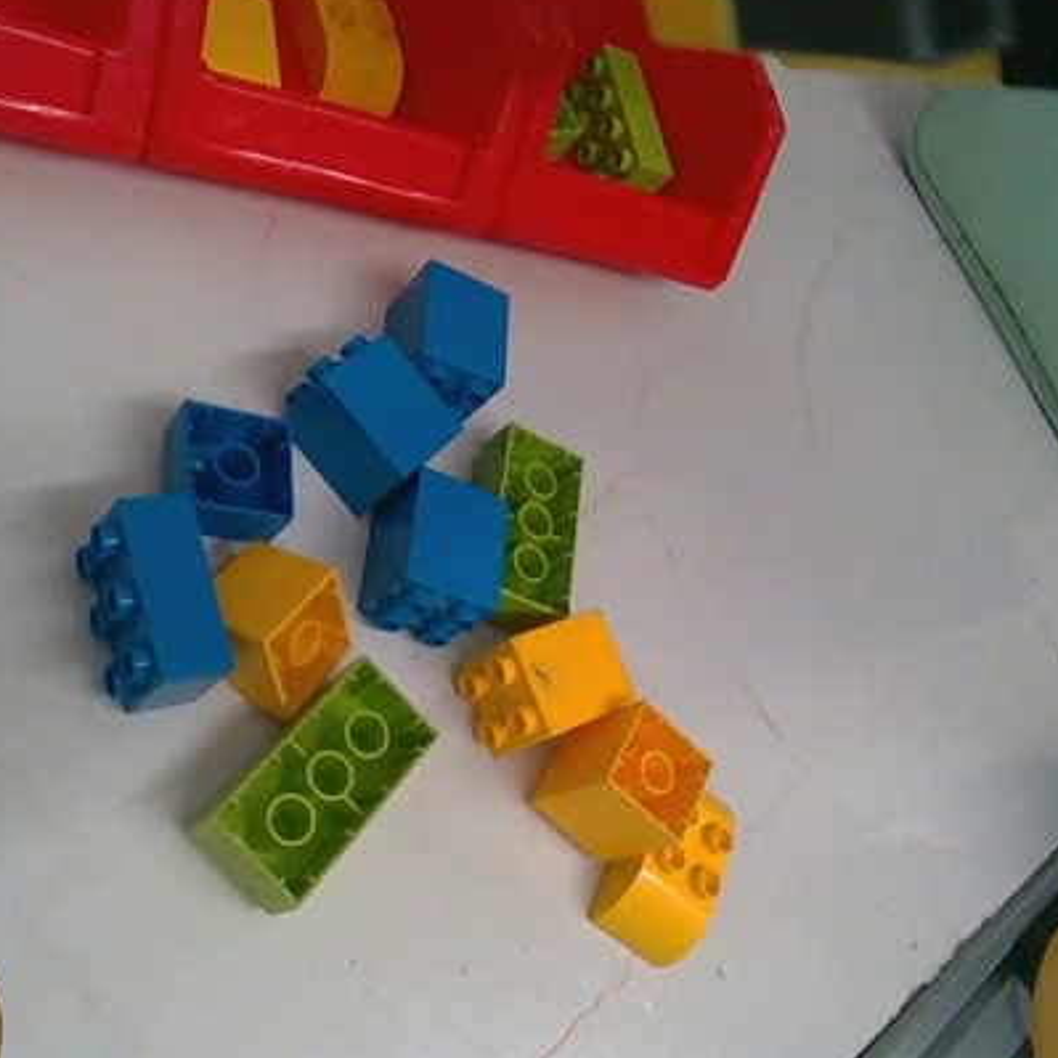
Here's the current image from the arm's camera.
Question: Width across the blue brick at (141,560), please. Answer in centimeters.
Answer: Approximately 3.2 cm.

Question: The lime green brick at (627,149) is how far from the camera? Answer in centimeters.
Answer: Approximately 42.4 cm.

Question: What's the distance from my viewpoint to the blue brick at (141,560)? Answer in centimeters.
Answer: Approximately 25.2 cm.

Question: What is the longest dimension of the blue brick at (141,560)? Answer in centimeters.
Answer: Approximately 5.2 cm.

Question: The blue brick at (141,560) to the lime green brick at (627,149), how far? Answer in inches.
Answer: Approximately 11.1 in.

